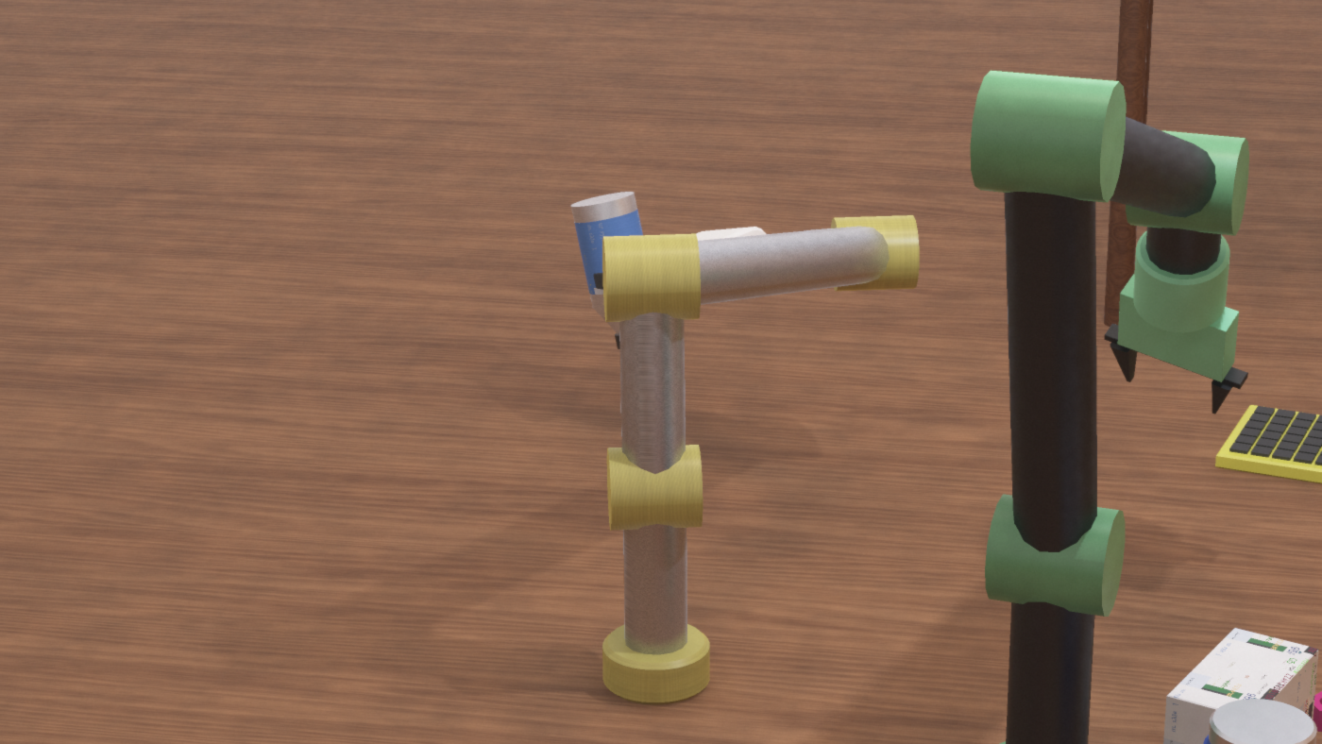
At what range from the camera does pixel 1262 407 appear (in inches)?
99.00

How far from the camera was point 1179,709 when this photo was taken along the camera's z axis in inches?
73.63

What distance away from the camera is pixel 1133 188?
1765mm

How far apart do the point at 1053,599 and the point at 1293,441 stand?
28.89 inches

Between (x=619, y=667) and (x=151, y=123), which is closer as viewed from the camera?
(x=619, y=667)

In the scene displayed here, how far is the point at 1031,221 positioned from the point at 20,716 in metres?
0.87

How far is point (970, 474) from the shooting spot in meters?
2.42

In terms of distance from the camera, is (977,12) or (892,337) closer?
(892,337)

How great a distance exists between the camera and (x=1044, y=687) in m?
1.81

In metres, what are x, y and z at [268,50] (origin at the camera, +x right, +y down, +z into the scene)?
(-0.556, -0.455, 3.852)

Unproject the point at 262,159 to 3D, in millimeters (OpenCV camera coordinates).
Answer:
(-491, -262, 3352)

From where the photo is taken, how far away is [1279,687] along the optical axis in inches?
74.04

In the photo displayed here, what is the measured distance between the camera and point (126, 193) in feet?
10.59

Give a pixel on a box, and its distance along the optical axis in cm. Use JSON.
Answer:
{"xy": [1240, 678], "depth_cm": 189.4}

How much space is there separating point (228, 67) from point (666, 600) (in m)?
1.95

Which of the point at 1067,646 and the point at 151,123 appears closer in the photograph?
the point at 1067,646

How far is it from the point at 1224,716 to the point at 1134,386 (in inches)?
36.23

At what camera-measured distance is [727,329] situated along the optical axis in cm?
277.0
